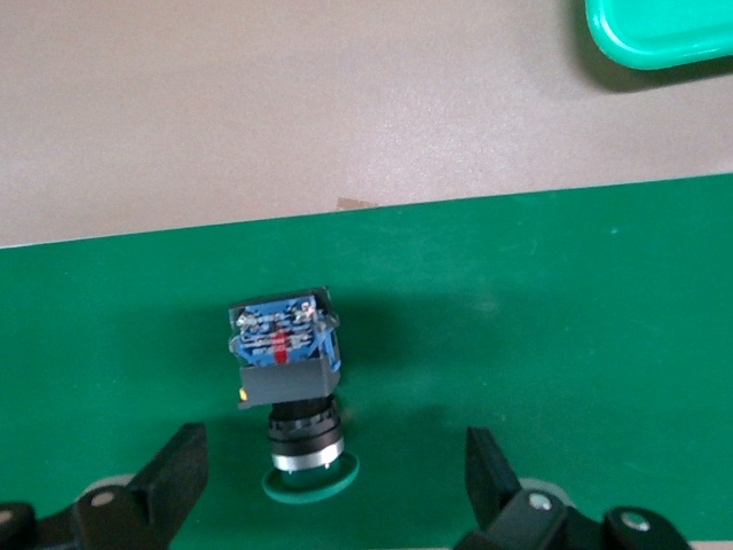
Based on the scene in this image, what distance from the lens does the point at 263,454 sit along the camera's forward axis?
0.639 feet

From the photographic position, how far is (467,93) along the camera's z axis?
239 millimetres

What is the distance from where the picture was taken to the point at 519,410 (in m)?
0.182

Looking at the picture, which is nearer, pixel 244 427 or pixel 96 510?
pixel 96 510

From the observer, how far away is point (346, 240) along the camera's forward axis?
182 millimetres

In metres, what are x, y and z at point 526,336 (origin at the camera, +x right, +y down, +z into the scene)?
(0.063, 0.024, 0.179)

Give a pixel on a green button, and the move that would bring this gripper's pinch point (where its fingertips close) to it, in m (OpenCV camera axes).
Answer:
(289,378), offset (-0.018, -0.024, -0.006)

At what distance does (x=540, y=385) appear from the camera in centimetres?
18.0

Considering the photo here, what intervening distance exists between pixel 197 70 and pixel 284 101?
2.14 inches

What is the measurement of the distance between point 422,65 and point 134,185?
7.11 inches

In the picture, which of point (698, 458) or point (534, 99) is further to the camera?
point (534, 99)

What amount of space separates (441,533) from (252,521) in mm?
84

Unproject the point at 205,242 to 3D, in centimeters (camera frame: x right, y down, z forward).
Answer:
(-6.9, -1.5, 18.7)

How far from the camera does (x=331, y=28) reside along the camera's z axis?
24.3 cm

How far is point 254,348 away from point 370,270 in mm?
55

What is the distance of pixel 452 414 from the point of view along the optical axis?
0.185 metres

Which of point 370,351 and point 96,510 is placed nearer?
point 96,510

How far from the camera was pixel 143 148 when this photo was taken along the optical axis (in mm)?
260
